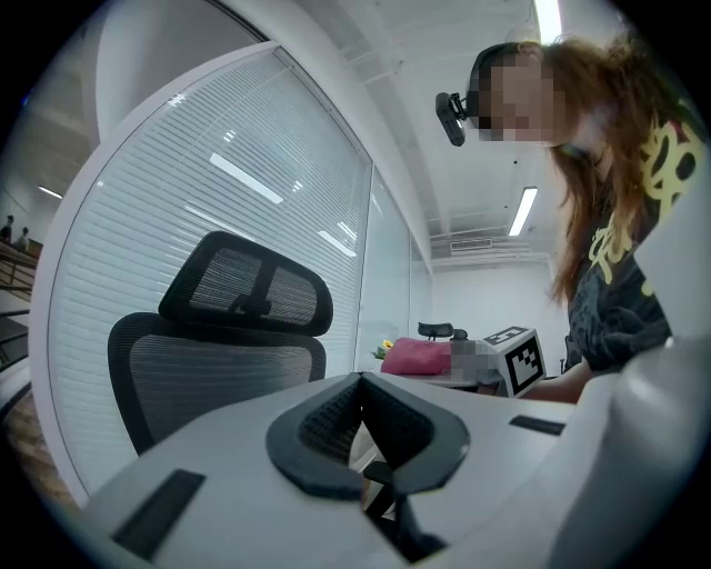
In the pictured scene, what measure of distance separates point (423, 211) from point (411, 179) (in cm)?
83.1

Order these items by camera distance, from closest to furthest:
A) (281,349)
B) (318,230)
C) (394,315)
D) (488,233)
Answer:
(281,349), (318,230), (394,315), (488,233)

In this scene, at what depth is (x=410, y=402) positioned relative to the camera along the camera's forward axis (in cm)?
6.9

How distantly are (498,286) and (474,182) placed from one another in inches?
96.29

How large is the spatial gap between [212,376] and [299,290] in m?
0.276

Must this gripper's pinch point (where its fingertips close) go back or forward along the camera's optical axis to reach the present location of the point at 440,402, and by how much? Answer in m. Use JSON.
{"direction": "back", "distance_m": 0.044}

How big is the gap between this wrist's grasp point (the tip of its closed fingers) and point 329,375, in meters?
0.703

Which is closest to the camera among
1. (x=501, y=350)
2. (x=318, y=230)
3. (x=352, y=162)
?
(x=501, y=350)

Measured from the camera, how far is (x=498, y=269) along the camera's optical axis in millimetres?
3356

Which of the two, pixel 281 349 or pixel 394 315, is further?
pixel 394 315

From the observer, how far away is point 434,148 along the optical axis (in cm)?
181.8

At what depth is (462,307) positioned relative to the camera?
11.508ft

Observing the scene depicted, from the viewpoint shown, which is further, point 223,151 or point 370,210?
point 370,210

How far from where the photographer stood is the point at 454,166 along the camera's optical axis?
6.570 feet

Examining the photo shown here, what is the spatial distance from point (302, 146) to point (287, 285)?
717mm

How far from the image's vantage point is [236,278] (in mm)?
265

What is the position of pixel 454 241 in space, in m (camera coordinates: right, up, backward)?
(2.172, 0.990, -3.373)

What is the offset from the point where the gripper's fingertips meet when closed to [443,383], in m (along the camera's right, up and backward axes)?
(0.091, -0.059, -0.054)

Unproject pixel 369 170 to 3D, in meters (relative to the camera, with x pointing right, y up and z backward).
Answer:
(0.093, 0.913, -1.170)

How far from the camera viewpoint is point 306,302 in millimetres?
397

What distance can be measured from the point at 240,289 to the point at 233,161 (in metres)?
0.448

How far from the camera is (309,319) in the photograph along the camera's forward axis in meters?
0.407

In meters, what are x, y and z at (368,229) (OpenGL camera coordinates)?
(0.071, 0.375, -1.075)

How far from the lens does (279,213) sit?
1.800 ft

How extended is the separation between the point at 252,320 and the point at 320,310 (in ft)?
0.526

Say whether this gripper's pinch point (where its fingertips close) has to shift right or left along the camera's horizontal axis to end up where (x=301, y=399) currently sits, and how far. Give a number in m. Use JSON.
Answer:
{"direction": "left", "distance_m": 0.036}
